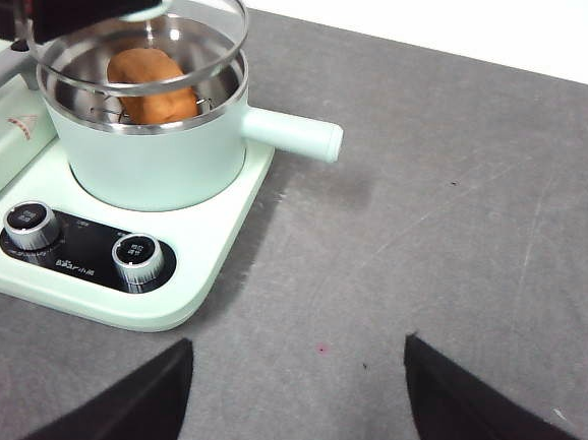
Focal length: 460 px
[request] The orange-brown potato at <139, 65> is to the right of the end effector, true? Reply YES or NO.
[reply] NO
